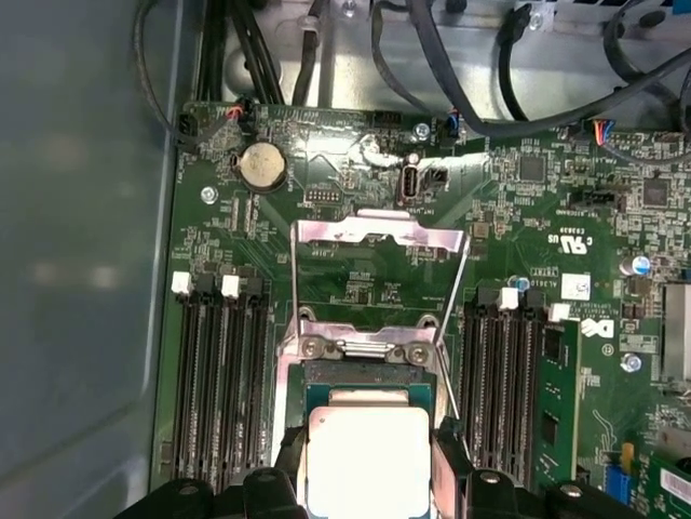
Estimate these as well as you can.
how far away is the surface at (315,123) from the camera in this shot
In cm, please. ~19.6 cm.
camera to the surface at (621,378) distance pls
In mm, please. ~191 mm.
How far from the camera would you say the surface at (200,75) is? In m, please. ~0.210 m.
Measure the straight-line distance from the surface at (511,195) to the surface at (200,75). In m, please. ~0.161 m.
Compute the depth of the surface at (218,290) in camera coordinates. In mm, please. ~181 mm.
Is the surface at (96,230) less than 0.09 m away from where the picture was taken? No.
